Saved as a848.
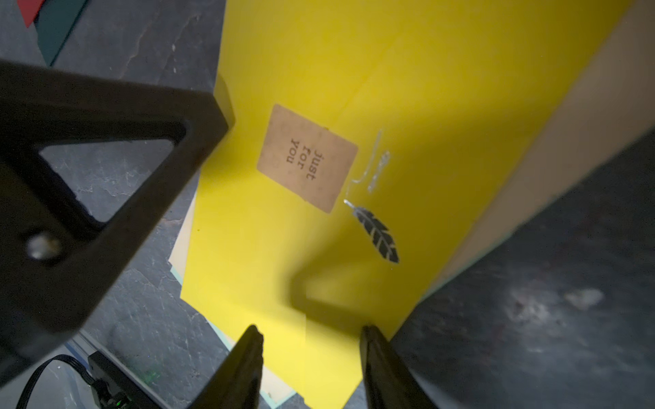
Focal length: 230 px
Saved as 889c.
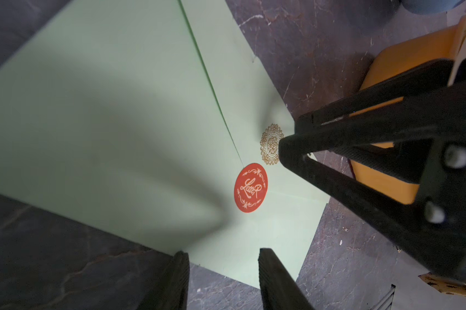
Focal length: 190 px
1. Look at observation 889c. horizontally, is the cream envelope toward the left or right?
Left
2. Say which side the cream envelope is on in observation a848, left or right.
Right
